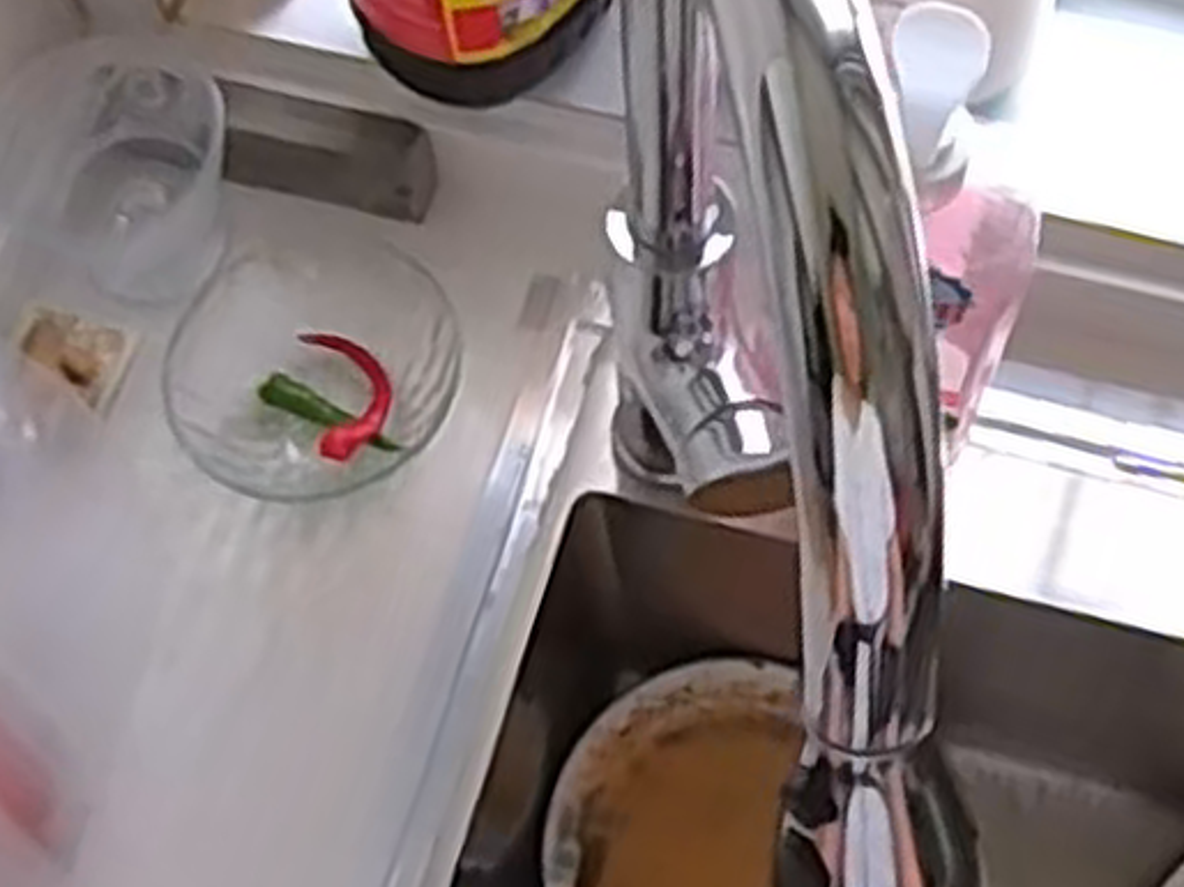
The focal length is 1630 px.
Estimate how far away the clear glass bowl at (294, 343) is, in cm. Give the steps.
Edge pixels: (164, 359), (463, 359)
Real span ≈ 12.7 cm
Span in the image = 463 - 164 = 299 px
Depth = focal length * real span / span in the image = 1630 * 12.7 / 299 = 69.2 cm
